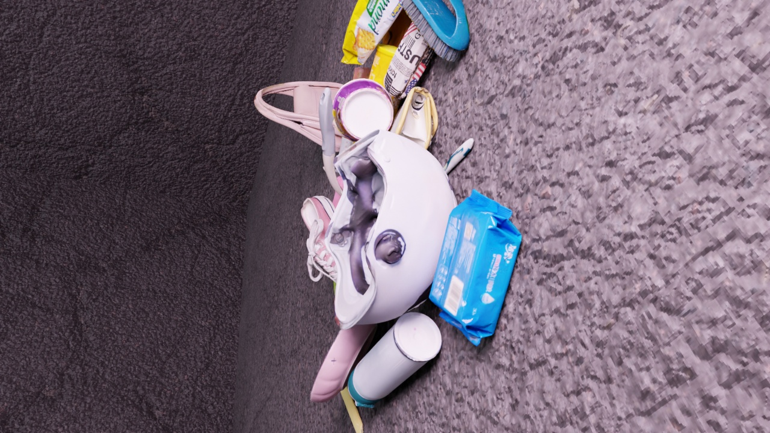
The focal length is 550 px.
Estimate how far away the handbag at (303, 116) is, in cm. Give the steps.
Edges: (253, 102), (319, 125)
Real span parallel to the image plane ≈ 16.7 cm
Span in pixels = sqrt((319 - 253)^2 + (125 - 102)^2) = 70 px
Distance = focal length * real span / span in pixels = 550 * 16.7 / 70 = 131.2 cm
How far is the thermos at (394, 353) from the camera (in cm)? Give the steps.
Edges: (349, 392), (435, 323)
Real span parallel to the image plane ≈ 15.9 cm
Span in pixels = sqrt((435 - 349)^2 + (392 - 323)^2) = 110 px
Distance = focal length * real span / span in pixels = 550 * 15.9 / 110 = 79.5 cm
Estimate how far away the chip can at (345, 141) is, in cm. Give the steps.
Edges: (361, 66), (340, 153)
Real span parallel to the image plane ≈ 18.2 cm
Span in pixels = sqrt((361 - 340)^2 + (153 - 66)^2) = 89 px
Distance = focal length * real span / span in pixels = 550 * 18.2 / 89 = 112.5 cm
